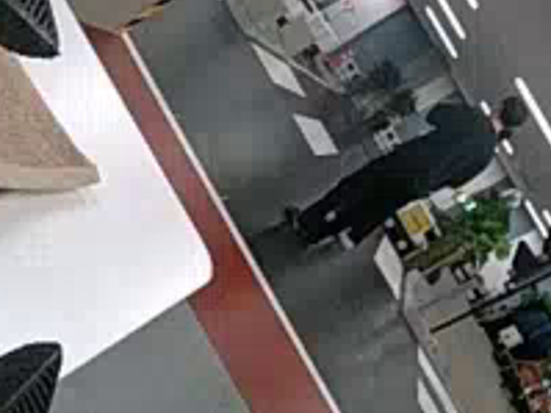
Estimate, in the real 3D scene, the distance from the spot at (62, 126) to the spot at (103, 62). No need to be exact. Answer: Approx. 2.5m.
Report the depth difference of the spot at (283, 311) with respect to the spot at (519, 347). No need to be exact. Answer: Approx. -9.3m.
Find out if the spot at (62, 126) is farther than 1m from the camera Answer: No.
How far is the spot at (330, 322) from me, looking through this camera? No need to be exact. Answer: Approx. 4.0m.
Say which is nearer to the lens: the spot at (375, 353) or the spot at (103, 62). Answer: The spot at (103, 62).
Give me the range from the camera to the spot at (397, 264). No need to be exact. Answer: Approx. 8.2m.
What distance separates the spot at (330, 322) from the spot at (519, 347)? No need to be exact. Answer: Approx. 10.1m.
